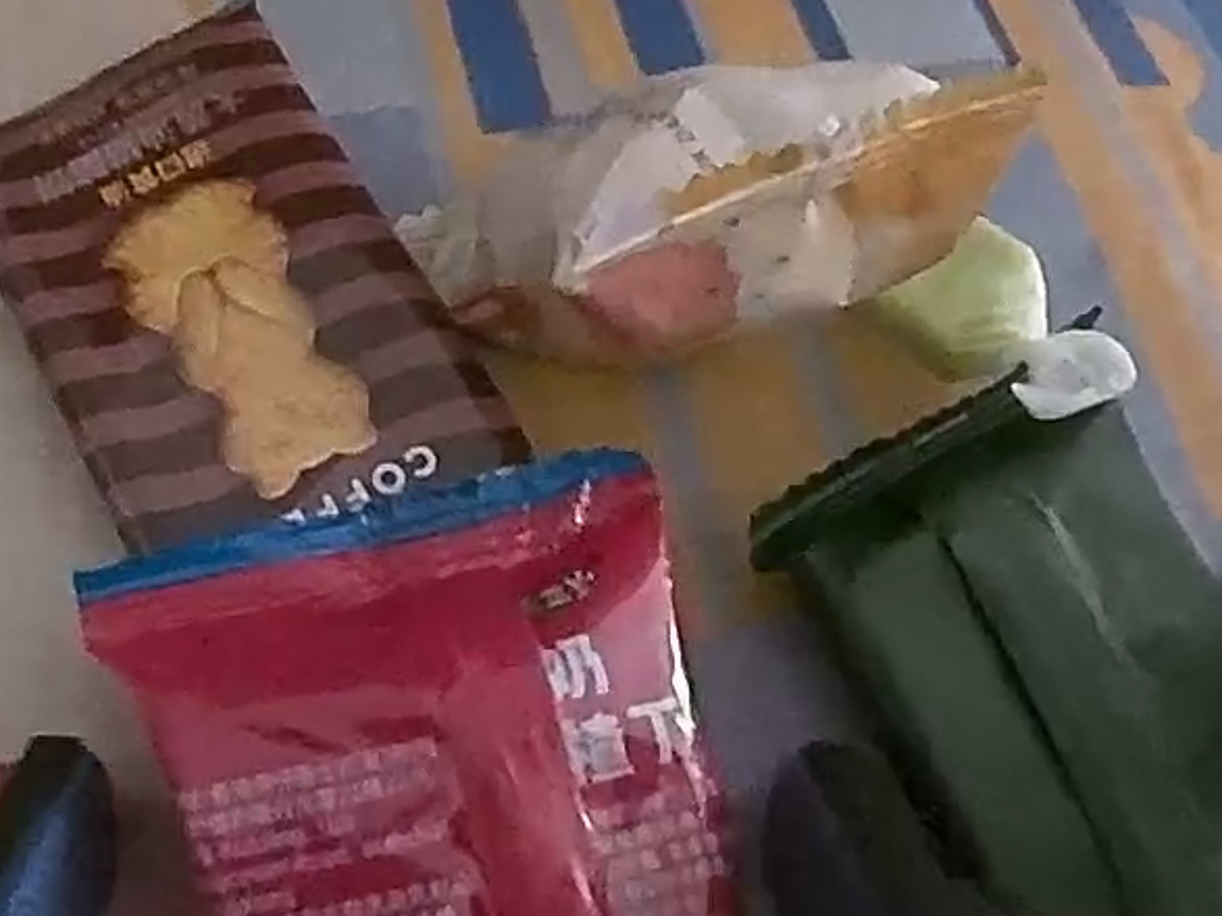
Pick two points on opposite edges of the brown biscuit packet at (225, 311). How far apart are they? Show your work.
Actual size ≈ 4.1 cm
Opposite edges: (57, 400), (388, 225)
Size in the image = √((388 − 57)² + (400 − 225)²) = 374 px
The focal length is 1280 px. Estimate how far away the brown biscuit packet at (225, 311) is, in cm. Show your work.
Distance from the camera = focal length × actual size / size in the image = 1280 × 4.1 / 374 = 14.0 cm
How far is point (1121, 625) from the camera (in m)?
0.120
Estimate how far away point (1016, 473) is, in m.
0.125
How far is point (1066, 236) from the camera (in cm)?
15.5
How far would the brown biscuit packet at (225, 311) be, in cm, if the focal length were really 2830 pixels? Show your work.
Distance from the camera = focal length × actual size / size in the image = 2830 × 4.1 / 374 = 31.0 cm
